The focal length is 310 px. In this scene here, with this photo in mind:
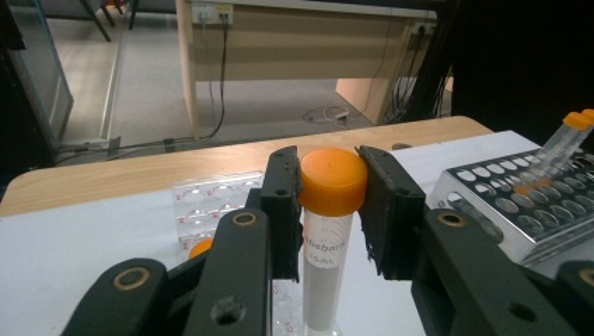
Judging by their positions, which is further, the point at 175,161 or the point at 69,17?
the point at 69,17

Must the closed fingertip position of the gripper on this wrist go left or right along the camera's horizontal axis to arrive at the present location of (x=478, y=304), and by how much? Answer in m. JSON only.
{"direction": "right", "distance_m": 0.019}

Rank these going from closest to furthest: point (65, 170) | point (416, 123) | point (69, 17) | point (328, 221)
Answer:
1. point (328, 221)
2. point (65, 170)
3. point (416, 123)
4. point (69, 17)

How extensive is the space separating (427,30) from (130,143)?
66.79 inches

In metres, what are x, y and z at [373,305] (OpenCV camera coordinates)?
(0.067, 0.120, 0.263)

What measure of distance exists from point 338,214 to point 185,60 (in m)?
1.606

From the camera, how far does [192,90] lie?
4.837 feet

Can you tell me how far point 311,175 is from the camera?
97 millimetres

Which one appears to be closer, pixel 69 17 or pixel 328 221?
pixel 328 221

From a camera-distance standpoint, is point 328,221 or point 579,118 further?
point 579,118

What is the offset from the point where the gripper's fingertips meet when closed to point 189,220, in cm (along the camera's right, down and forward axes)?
(-8.9, 3.7, 11.4)

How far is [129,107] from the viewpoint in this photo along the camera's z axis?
5.995 feet

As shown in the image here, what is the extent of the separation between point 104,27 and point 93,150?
223.6 centimetres

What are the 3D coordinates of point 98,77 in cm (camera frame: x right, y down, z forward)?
(-137.6, -62.9, 210.0)

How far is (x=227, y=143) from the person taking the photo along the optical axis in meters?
1.641

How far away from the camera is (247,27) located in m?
1.350

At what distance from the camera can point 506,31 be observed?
1.125 m

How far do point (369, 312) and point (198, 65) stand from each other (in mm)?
1376

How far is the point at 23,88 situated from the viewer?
102.2cm

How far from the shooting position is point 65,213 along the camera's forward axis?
30.0 centimetres

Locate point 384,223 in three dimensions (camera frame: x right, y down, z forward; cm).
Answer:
(2.4, 1.5, 8.2)

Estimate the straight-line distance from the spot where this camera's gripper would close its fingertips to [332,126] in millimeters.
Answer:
1871

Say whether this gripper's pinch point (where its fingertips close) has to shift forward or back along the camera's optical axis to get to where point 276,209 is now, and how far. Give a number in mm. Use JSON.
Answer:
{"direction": "back", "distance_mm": 33}

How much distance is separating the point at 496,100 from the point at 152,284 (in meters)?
1.444

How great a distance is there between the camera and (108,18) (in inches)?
117.82

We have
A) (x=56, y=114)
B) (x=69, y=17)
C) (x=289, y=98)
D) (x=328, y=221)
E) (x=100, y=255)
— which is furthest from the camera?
(x=69, y=17)
